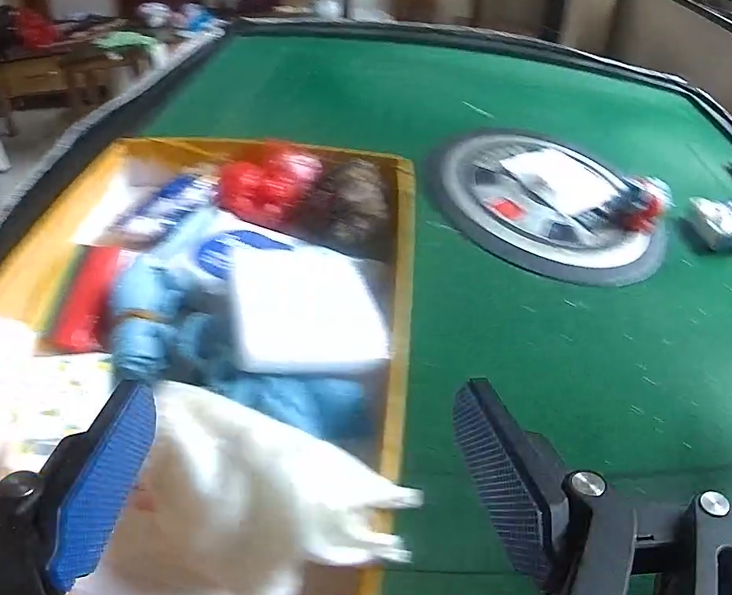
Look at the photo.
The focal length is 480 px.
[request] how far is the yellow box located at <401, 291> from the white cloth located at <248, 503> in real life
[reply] approximately 138 millimeters
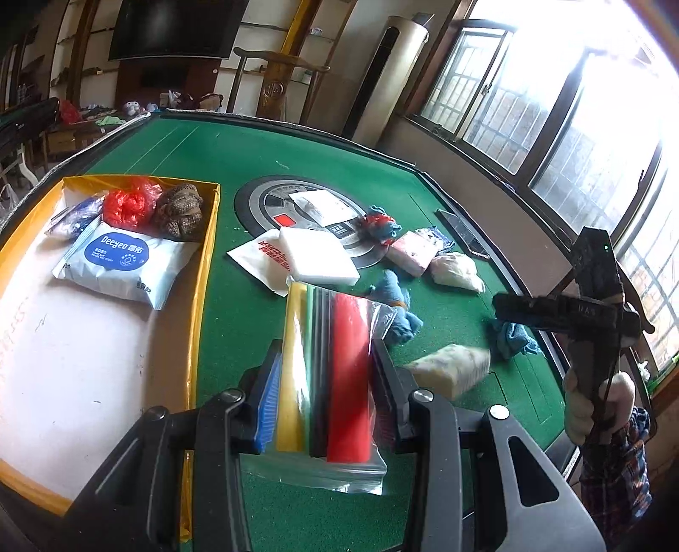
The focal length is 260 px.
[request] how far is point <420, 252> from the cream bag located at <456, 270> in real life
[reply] approximately 59 millimeters
